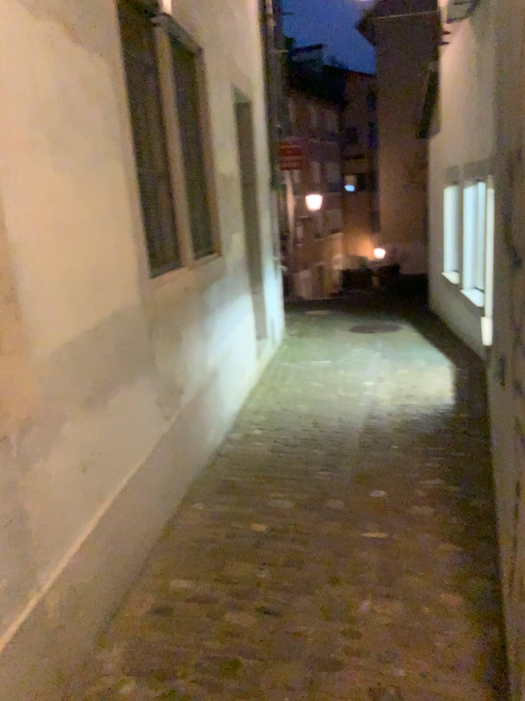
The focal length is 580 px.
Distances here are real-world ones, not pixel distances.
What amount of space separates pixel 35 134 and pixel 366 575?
1799 mm

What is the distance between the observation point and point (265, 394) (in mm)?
4613

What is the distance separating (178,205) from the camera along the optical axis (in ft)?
10.6

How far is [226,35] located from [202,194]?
164 centimetres

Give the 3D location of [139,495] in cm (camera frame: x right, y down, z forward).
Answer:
(-48, 60, 231)

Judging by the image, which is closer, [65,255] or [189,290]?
[65,255]

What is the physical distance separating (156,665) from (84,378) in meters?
0.89

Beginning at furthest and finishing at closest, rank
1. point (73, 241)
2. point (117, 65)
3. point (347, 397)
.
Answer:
point (347, 397)
point (117, 65)
point (73, 241)

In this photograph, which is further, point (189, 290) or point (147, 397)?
point (189, 290)

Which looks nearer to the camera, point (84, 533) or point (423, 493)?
point (84, 533)

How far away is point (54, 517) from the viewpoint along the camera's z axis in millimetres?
1635

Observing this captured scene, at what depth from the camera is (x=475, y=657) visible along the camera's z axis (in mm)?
1654

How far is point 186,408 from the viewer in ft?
10.1

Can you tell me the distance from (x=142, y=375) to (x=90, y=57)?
3.99ft

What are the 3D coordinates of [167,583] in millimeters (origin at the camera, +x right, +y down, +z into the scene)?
(-341, 867, 2109)

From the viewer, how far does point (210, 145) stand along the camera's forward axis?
13.8 feet

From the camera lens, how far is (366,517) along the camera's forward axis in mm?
2541

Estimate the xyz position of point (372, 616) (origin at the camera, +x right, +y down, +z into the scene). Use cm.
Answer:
(35, 88, 187)

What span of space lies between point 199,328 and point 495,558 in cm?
203

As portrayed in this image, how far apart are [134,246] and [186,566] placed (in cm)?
131

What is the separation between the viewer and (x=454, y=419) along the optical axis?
3713 millimetres

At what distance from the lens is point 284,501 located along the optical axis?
2.76m

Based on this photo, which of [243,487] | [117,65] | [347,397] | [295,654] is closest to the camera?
[295,654]
